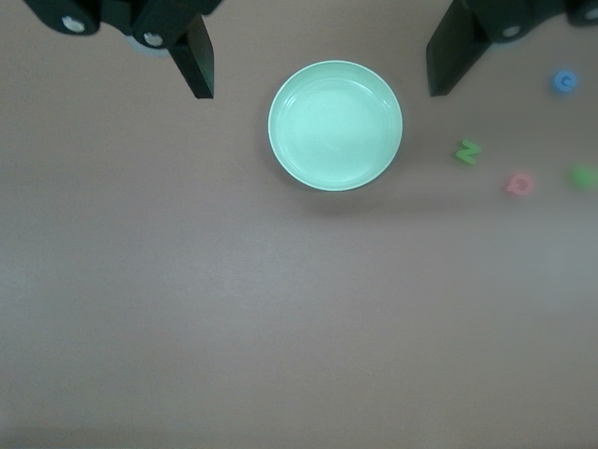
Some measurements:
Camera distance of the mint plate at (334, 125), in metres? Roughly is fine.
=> 0.55
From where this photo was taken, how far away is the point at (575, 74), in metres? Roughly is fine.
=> 0.55
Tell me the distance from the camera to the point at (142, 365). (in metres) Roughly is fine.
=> 0.55
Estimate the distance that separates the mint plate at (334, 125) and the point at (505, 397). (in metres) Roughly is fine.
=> 0.47
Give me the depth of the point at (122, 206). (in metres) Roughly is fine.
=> 0.56
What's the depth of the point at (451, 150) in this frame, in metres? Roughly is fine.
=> 0.55
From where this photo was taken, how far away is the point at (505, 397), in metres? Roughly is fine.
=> 0.52
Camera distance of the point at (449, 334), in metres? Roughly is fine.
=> 0.53
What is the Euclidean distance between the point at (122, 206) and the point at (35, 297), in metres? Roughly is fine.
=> 0.20
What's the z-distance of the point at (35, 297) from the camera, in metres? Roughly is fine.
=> 0.56
